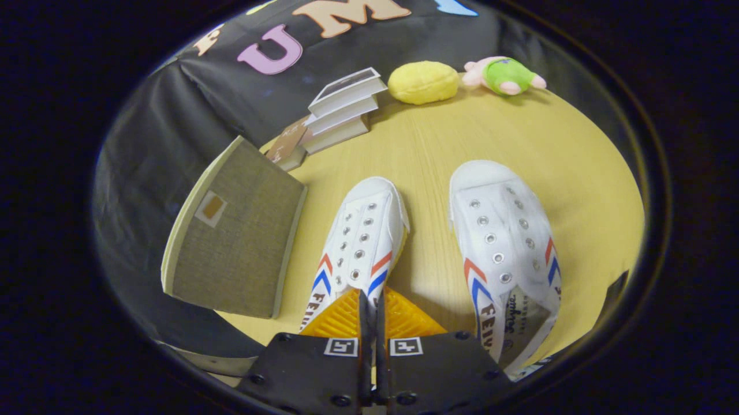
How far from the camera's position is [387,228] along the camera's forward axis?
0.526 feet

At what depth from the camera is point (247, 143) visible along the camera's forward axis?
22.1 centimetres

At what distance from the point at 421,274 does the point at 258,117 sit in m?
1.069

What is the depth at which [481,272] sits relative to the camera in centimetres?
12.1

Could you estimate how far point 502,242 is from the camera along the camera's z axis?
4.82 inches

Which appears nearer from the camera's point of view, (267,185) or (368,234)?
(368,234)

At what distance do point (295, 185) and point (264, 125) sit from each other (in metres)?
0.798

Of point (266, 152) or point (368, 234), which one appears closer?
point (368, 234)

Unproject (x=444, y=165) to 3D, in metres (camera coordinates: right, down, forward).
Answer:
(0.099, -0.079, 0.244)

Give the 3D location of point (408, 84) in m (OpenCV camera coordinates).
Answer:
(0.071, -0.304, 0.291)

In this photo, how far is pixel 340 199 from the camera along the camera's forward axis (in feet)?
0.968

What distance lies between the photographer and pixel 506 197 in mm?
138

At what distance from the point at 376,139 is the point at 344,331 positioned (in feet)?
1.150

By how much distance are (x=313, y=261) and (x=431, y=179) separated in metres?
0.209

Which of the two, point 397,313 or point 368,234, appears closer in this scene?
point 397,313

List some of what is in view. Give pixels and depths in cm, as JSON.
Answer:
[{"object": "olive-grey fabric storage box", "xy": [236, 236], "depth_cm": 19.8}, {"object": "yellow plush", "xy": [423, 82], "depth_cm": 27.8}, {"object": "wooden table", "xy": [439, 144], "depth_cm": 26.8}]

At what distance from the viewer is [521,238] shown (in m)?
0.115

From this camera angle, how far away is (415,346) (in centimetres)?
6.3
